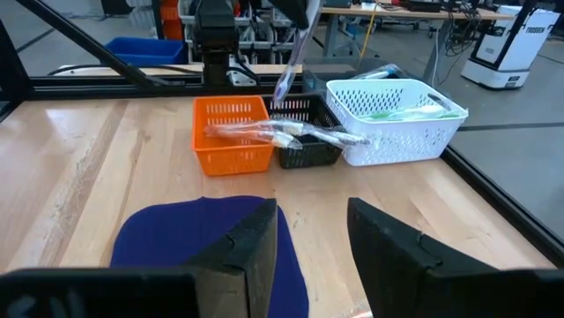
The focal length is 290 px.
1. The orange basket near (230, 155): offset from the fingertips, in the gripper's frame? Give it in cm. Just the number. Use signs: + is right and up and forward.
[-8.1, -7.2, 26.1]
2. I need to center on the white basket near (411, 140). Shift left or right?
right
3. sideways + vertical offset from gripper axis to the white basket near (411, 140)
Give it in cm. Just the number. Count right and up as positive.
[18.4, -6.7]
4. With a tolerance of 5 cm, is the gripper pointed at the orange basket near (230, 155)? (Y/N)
N.
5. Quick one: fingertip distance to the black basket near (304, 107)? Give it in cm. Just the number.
43.0
